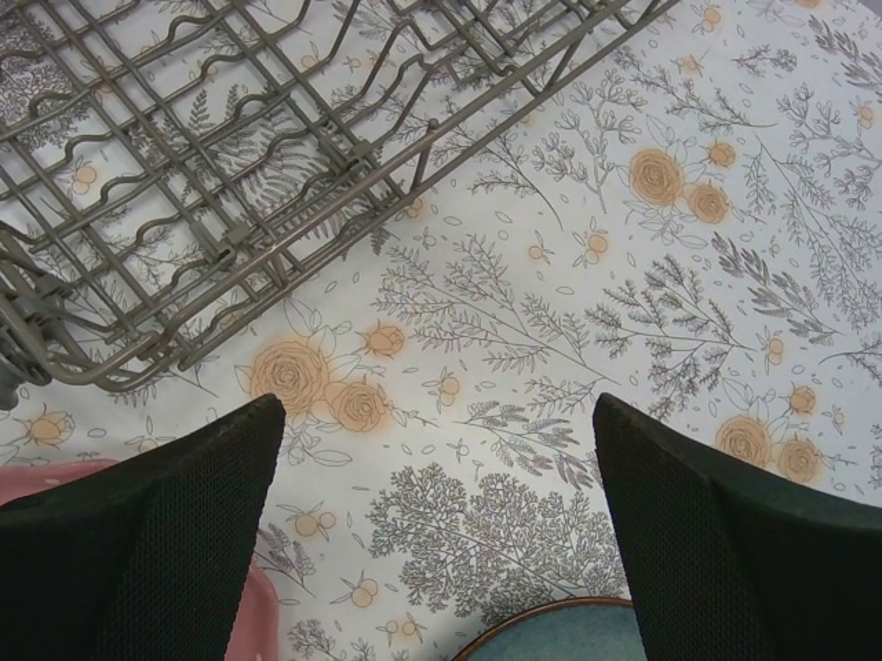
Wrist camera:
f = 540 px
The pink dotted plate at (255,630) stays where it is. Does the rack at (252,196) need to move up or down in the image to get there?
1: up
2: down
2
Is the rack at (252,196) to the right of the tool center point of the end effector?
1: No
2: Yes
1
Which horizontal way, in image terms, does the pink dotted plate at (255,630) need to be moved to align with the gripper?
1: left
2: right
2
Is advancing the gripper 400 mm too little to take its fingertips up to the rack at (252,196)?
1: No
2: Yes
1
